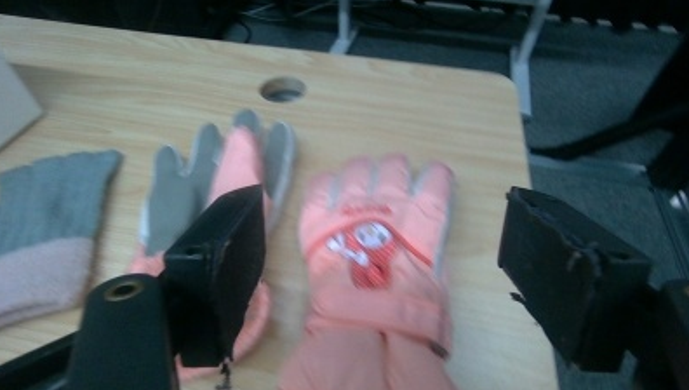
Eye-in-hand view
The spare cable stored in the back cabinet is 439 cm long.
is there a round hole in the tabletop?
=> Yes, there's a round hole near the far edge of the table.
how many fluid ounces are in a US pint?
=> There are 16 US fluid ounces in a US pint.
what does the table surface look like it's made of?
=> It looks like light wood or a wood-grain laminate.
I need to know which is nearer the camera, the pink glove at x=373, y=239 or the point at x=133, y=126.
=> the pink glove at x=373, y=239
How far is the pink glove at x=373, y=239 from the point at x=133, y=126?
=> 27.8 cm
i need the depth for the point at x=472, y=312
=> 24.4 cm
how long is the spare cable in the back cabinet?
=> 439 cm
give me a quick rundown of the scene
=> A few gloves are laid out on a light wood-look table, including puffy pink ones and a grey knit-looking one at the left. Black gripper jaws come in from both sides of the frame. Behind the table there's a dark floor with some white metal legs and cables.
